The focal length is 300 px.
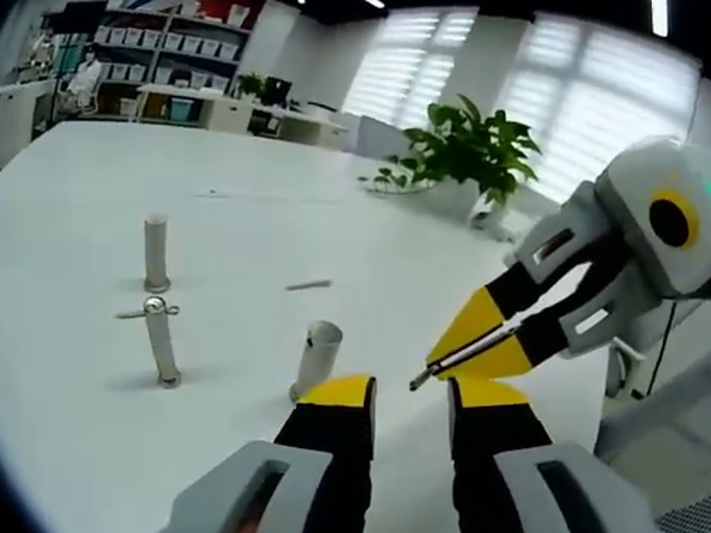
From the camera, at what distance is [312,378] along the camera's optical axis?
0.173m

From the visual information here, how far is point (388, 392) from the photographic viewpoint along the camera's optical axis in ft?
0.722

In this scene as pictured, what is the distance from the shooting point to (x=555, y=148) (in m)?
1.895

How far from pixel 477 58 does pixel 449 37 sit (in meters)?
0.662

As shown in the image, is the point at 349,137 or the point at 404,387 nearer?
the point at 404,387

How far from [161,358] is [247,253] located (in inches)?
7.69

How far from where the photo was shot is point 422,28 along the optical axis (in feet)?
9.570

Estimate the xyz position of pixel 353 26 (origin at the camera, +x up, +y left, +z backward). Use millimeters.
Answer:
(4131, 236, -3967)

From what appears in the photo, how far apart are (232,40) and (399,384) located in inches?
218.30

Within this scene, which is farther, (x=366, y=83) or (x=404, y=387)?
(x=366, y=83)

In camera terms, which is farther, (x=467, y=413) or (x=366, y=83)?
(x=366, y=83)

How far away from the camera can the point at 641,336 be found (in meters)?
0.729

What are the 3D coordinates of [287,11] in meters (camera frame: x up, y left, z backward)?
(4.480, 1.493, -3.840)

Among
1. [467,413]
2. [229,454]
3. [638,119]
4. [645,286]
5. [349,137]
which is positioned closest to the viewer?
[467,413]

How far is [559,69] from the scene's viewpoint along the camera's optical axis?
1.718 metres

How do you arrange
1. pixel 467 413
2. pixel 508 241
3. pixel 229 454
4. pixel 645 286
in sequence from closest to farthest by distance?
pixel 467 413 → pixel 645 286 → pixel 229 454 → pixel 508 241

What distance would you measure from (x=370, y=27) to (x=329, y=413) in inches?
207.92

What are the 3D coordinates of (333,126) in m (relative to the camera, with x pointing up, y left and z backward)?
(1.569, 0.290, -3.116)

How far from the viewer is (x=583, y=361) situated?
12.95 inches

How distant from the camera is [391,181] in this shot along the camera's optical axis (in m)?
0.756

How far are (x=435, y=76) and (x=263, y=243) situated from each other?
3411mm

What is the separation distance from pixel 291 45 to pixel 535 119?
4535 millimetres

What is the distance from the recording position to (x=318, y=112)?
338.9 cm
